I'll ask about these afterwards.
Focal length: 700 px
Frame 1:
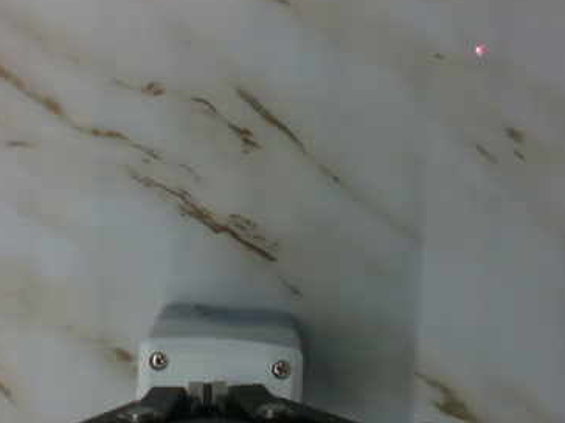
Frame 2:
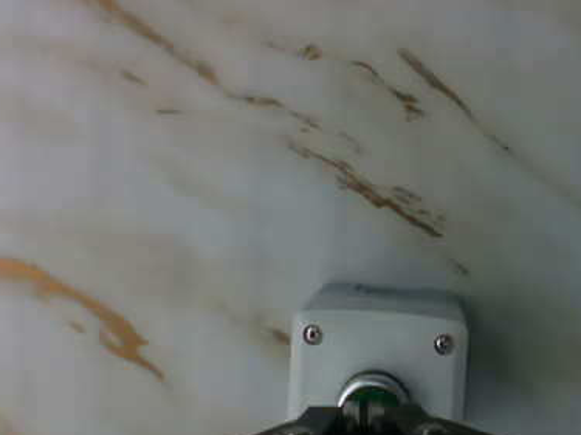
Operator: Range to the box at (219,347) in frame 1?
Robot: I'd estimate 27.9 cm.
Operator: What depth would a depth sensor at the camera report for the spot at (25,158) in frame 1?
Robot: Around 34.8 cm.
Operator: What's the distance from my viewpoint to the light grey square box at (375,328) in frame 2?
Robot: The depth is 26.8 cm.
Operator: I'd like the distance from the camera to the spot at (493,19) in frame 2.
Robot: Around 31.8 cm.
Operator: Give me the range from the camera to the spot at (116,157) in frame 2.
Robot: Estimated at 35.5 cm.
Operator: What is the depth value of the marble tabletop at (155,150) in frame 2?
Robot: 35.2 cm or so.
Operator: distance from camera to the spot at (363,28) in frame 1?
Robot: It's 35.3 cm away.
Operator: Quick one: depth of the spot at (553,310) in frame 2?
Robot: It's about 32.0 cm away.
